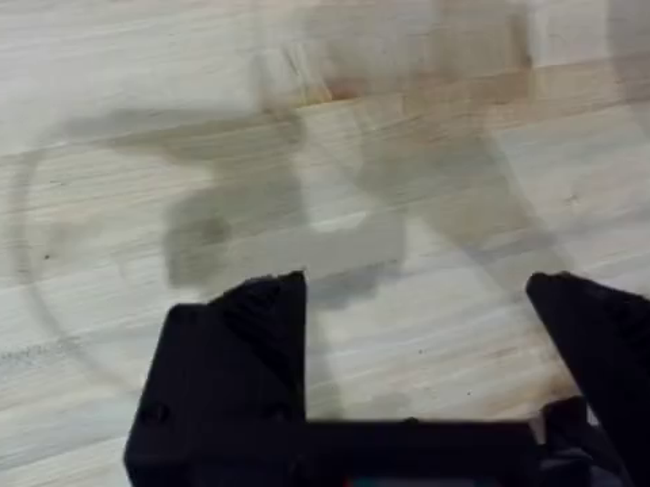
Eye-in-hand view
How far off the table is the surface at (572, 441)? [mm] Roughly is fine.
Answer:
29 millimetres
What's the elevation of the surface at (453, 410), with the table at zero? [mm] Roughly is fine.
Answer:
0 millimetres
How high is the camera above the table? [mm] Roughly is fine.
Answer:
390 millimetres
